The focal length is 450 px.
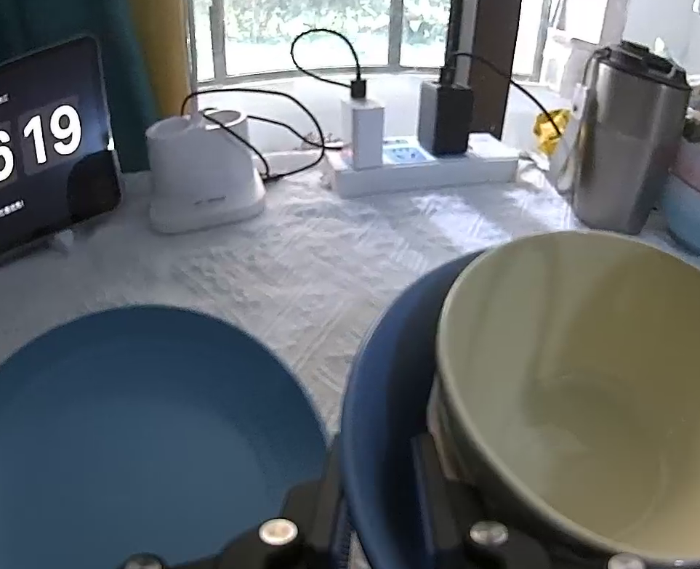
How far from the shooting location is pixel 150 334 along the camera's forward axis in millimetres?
204

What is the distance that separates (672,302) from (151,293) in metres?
0.295

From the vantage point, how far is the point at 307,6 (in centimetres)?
161.7

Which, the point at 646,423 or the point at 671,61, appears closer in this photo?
the point at 646,423

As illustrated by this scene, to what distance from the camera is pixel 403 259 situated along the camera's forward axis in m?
0.313

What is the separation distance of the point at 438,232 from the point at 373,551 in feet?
0.945

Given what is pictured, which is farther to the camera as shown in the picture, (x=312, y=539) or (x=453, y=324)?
(x=453, y=324)

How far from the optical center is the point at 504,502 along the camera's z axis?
81mm

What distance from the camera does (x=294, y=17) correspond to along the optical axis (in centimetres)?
164.2

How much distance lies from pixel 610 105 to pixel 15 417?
440mm

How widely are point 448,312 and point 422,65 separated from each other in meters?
2.084

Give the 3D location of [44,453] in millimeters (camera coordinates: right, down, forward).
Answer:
(-155, 78, 173)

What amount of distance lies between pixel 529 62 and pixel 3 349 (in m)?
2.387

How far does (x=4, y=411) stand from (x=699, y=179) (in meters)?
0.503

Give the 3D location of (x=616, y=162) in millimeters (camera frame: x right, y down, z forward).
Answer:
(213, -106, 309)

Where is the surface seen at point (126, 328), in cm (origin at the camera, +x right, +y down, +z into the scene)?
(-11.2, 1.9, 20.3)

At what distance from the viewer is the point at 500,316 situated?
145 millimetres

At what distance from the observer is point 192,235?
33.7 cm

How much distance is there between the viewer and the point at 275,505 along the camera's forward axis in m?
0.155

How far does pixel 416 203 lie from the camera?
37.3 cm

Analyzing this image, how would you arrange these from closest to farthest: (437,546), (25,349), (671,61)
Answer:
1. (437,546)
2. (25,349)
3. (671,61)

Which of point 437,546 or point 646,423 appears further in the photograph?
point 646,423

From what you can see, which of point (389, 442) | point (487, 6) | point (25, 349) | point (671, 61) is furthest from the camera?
point (487, 6)
